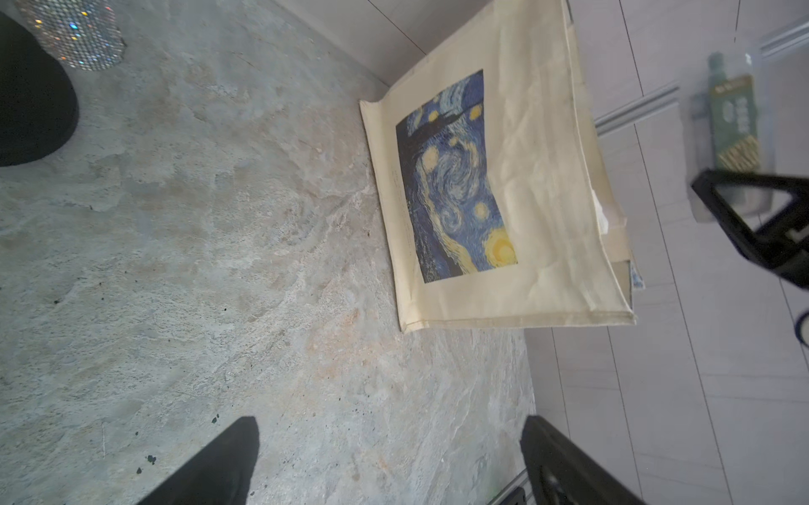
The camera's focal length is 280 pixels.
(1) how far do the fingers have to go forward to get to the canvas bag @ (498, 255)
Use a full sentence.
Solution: In the pointing direction, the distance still to close between the jaws and the canvas bag @ (498, 255) is 221 mm.
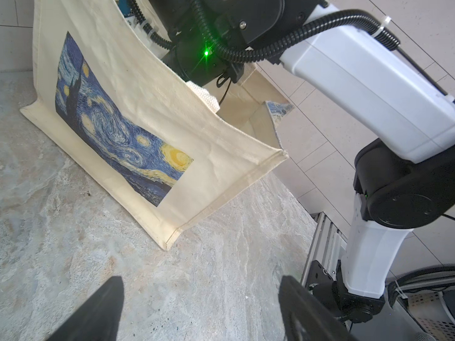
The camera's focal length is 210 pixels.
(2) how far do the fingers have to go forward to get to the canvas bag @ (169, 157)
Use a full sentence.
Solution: In the pointing direction, the distance still to close between the jaws and the canvas bag @ (169, 157) is 177 mm.
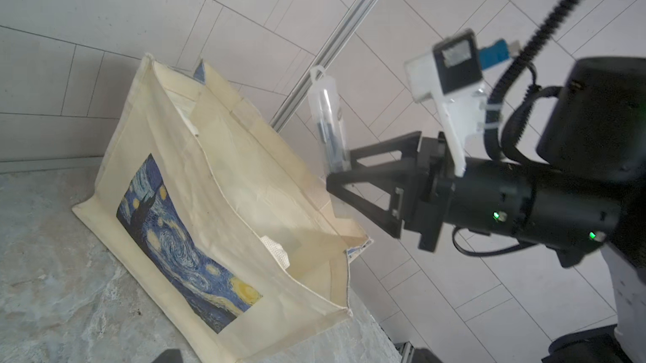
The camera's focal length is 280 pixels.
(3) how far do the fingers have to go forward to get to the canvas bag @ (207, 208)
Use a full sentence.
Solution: In the pointing direction, the distance still to close between the jaws and the canvas bag @ (207, 208) is 199 mm.
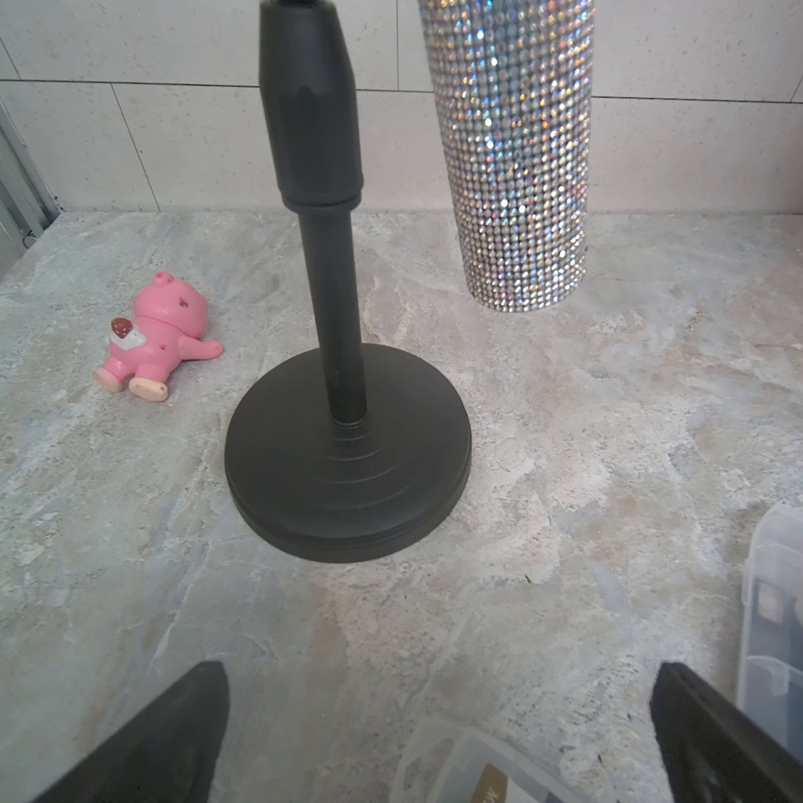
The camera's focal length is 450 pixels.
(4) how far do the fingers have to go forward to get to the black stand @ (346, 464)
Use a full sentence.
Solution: In the pointing direction, the distance still to close between the jaws and the black stand @ (346, 464) is 102 mm.
